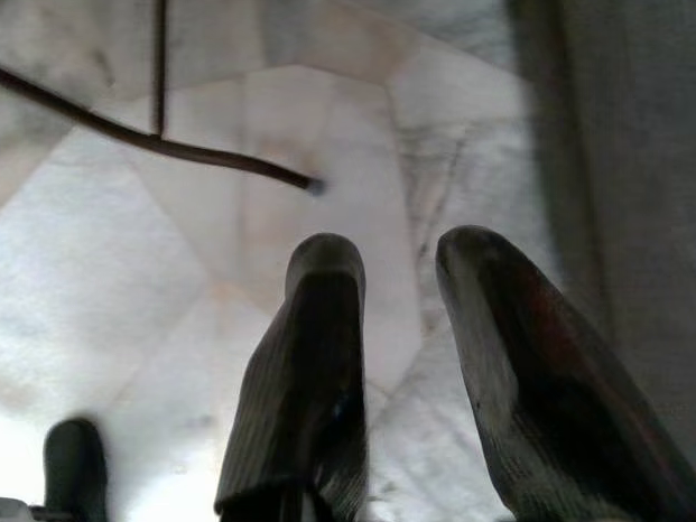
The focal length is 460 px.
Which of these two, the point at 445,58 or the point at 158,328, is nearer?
the point at 158,328

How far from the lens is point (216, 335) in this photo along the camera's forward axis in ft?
2.125

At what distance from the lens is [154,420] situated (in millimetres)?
624

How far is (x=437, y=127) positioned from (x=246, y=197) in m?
0.322

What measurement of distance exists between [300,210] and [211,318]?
205 mm

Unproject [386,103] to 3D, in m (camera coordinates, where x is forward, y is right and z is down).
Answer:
(0.732, 0.063, -0.255)

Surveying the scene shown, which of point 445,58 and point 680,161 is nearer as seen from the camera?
point 680,161

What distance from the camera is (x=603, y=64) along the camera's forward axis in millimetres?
401

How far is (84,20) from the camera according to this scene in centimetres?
76.0

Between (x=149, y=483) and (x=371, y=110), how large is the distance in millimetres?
629

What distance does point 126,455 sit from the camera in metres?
0.615

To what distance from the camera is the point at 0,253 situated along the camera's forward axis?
26.35 inches

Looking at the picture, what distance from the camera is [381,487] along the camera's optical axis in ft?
2.019

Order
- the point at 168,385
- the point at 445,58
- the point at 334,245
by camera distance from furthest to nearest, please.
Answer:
the point at 445,58 → the point at 168,385 → the point at 334,245

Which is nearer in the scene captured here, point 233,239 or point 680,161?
point 680,161

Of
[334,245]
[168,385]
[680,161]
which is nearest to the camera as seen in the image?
[334,245]

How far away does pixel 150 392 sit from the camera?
631 millimetres

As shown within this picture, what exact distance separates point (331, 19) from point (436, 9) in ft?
0.624

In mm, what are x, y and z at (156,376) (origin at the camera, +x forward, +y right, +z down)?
(635, -266, 162)

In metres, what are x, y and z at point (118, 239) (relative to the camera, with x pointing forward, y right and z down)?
(0.674, -0.340, -0.033)

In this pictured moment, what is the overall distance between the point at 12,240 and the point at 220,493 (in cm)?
77.4

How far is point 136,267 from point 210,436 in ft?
0.866

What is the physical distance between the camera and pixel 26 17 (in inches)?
30.10
